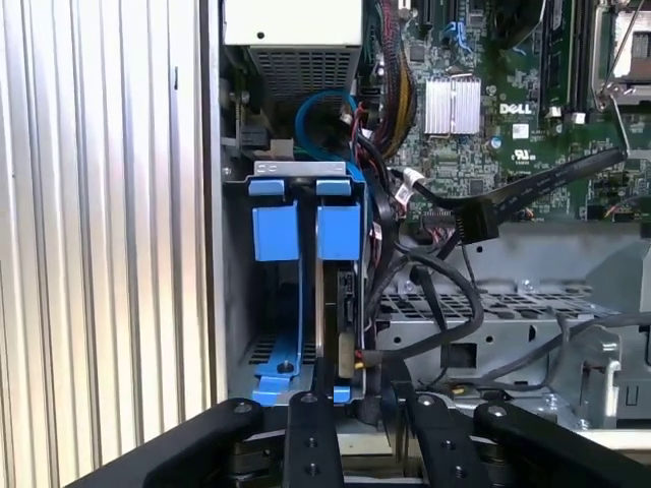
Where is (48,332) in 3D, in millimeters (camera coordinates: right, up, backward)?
(-245, -75, -351)

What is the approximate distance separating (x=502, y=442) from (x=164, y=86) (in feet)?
1.152

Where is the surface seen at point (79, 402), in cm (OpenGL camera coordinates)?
(-22.0, -13.8, -35.5)

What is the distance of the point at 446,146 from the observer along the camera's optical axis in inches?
12.81

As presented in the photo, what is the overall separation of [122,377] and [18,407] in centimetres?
9.6

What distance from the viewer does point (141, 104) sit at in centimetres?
33.8

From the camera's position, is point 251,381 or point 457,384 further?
point 457,384

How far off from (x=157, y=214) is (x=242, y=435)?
28.3 centimetres

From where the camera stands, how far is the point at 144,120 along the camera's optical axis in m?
0.339

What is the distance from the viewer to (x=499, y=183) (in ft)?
1.081

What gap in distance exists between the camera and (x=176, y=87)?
13.34 inches

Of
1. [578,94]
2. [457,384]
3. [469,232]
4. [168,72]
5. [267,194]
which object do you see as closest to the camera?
[469,232]

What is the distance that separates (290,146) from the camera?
0.244 m

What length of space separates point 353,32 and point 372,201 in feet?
0.295

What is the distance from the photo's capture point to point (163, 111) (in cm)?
33.9

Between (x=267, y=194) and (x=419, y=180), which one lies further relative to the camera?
(x=419, y=180)

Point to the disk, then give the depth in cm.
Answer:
(345, 306), 20.4 cm

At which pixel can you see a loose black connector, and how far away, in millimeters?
[463,218], 143 millimeters

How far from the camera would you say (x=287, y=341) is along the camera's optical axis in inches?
11.27
